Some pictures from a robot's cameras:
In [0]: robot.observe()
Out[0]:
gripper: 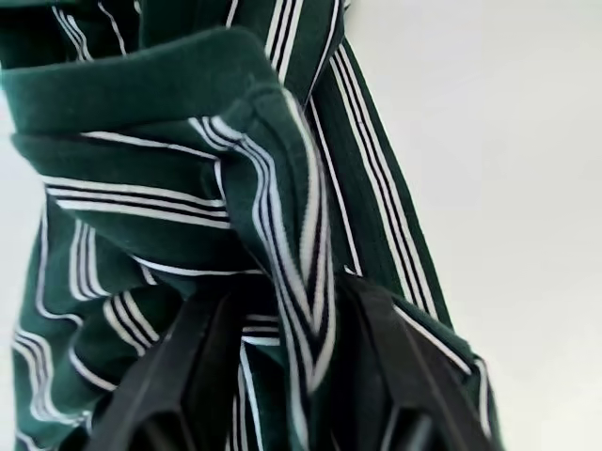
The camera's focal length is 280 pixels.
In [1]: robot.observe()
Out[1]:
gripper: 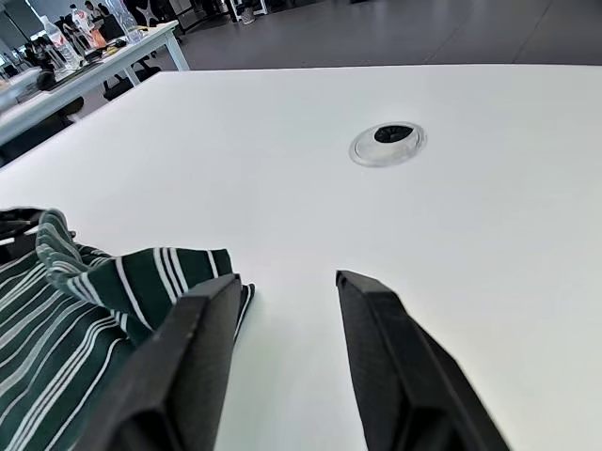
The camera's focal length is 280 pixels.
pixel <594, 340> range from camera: 13.3cm
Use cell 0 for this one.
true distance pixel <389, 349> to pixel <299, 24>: 12.0cm
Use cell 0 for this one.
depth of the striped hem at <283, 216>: 6.3cm
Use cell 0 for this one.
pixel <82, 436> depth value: 7.4cm
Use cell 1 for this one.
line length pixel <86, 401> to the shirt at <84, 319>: 6.1cm
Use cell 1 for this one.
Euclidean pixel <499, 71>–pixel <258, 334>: 35.2cm
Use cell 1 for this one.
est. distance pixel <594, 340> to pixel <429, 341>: 13.4cm
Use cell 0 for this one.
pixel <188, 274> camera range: 8.3cm
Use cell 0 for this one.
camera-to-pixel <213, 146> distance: 7.8cm
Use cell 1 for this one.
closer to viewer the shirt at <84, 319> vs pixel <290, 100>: the shirt at <84, 319>
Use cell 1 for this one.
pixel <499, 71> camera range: 29.5cm
